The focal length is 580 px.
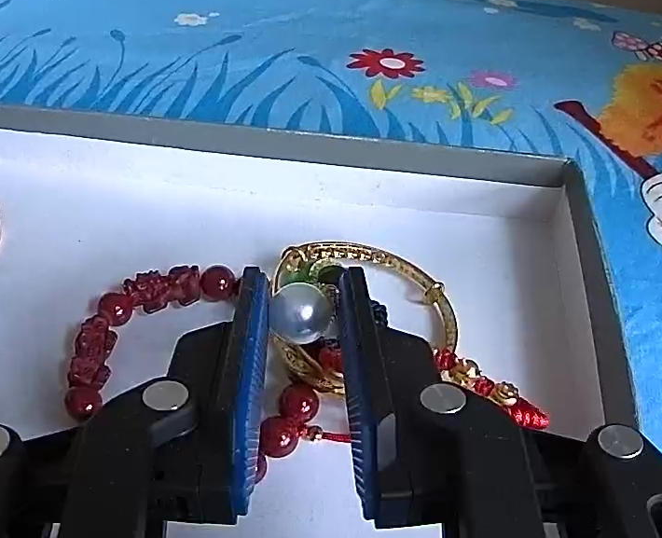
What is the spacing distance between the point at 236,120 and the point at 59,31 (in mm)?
158

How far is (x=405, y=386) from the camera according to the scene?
8.9cm

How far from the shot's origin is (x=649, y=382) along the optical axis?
0.572 ft

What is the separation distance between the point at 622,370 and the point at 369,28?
25.2cm

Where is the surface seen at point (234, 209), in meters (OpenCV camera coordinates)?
(-0.036, -0.022, 0.211)

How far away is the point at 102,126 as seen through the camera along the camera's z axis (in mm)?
209

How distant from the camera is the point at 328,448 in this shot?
0.16 metres

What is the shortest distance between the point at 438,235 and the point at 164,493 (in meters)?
0.16

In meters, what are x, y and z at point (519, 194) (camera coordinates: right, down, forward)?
(0.071, -0.026, 0.206)

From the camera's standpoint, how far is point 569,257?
0.622 ft

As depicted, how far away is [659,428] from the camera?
163mm

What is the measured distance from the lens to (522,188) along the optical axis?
8.07 inches

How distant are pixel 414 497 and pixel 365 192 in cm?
15.3

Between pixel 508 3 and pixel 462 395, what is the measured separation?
14.08 inches

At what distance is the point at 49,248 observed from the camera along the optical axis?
0.645 feet

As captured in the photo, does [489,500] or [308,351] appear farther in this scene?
[308,351]

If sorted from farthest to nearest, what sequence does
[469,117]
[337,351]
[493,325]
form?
[469,117] > [493,325] > [337,351]

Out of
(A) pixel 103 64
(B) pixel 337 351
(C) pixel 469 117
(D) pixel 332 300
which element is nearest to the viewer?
(D) pixel 332 300

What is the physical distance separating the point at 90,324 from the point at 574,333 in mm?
152

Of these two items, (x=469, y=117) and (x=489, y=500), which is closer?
(x=489, y=500)

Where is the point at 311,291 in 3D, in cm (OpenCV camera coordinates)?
(-0.4, 0.5, 13.0)

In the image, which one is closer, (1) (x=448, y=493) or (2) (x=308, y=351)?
(1) (x=448, y=493)

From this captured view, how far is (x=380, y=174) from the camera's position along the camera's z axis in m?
0.21
